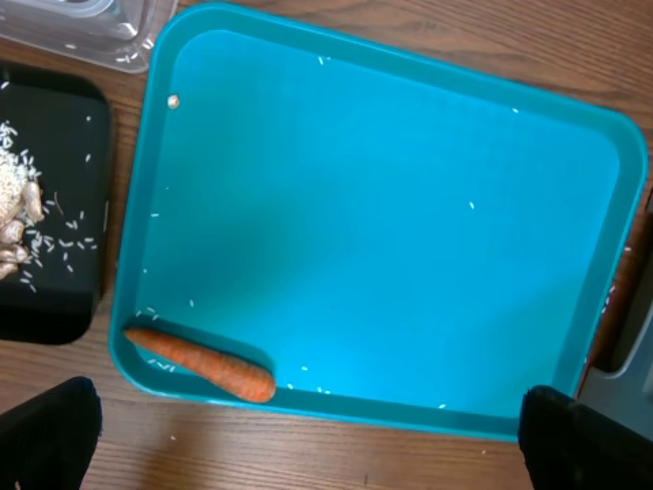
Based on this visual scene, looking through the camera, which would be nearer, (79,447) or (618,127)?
(79,447)

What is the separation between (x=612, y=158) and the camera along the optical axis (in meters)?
0.39

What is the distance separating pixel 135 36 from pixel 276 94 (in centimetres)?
10.7

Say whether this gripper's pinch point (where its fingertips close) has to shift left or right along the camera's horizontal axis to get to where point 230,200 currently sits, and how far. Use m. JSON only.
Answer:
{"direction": "left", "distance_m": 0.071}

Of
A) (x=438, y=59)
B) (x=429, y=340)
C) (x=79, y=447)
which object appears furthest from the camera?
(x=429, y=340)

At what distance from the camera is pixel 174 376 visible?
36.1cm

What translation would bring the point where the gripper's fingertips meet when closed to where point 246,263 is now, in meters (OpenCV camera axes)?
(-0.060, -0.019, 0.261)

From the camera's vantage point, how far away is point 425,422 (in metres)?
0.40

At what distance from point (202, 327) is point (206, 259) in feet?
0.19

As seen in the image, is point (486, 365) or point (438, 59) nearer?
point (438, 59)

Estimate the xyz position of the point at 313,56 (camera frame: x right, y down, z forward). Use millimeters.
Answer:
(-10, -143, 334)

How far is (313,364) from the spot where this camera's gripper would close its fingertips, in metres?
0.30

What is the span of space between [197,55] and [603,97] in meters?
0.34

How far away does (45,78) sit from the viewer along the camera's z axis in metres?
0.30

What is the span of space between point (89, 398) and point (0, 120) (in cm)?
30.7

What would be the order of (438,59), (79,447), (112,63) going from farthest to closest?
(438,59) → (112,63) → (79,447)

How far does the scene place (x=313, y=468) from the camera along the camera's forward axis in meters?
0.41

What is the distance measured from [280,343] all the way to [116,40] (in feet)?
0.86

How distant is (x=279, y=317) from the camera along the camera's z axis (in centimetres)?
37.0

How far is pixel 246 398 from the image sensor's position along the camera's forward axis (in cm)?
35.2

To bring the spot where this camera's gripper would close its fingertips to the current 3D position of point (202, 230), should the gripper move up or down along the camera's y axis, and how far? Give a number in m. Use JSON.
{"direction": "up", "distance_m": 0.045}

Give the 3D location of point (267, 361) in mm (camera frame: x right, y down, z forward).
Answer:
(-51, 99, 375)

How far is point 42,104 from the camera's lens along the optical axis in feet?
1.01

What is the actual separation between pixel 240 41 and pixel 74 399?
300 mm

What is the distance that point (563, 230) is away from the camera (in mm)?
397

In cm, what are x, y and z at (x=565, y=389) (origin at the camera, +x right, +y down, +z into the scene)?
(22.3, 13.6, 41.7)

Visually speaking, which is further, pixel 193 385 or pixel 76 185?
pixel 193 385
